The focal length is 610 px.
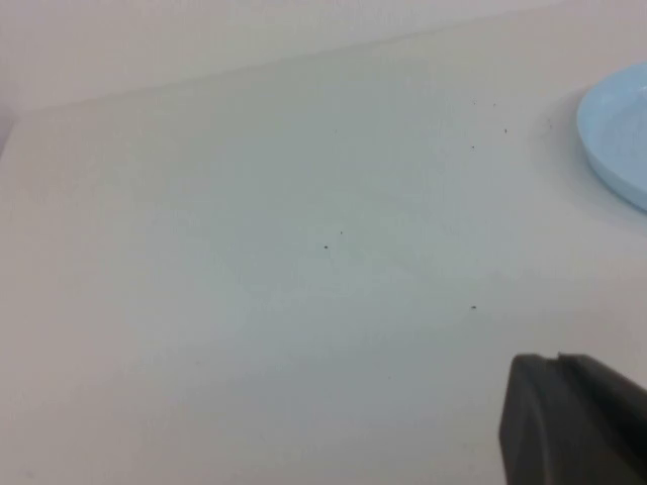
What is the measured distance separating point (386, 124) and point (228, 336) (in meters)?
0.237

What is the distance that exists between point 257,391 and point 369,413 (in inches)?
2.38

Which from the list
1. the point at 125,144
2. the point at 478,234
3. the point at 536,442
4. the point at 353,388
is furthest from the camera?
the point at 125,144

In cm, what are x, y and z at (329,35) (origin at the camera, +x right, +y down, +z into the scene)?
(0.3, -20.9, 60.6)

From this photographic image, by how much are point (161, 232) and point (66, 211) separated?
0.312ft

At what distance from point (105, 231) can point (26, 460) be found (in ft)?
0.603

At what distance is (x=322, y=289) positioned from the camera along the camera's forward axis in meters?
0.367

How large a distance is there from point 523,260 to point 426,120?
7.03 inches

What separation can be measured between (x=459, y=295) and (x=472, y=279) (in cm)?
1.5

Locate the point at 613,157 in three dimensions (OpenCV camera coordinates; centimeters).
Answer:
(18.9, -6.0, 40.9)

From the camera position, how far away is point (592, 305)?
0.322 meters

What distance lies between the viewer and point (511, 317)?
0.326 m

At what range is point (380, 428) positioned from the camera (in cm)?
28.9

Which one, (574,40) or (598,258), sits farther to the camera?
(574,40)

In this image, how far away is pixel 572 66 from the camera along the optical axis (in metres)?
0.518

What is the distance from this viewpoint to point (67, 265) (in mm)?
427

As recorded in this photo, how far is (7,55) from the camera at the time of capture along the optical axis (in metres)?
0.563

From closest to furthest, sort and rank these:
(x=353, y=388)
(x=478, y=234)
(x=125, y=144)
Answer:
(x=353, y=388), (x=478, y=234), (x=125, y=144)

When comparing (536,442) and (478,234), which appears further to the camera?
(478,234)

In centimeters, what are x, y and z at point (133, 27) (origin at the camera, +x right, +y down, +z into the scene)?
(-17.6, -20.3, 56.9)

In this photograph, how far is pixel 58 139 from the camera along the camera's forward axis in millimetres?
576

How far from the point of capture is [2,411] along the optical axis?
336 mm
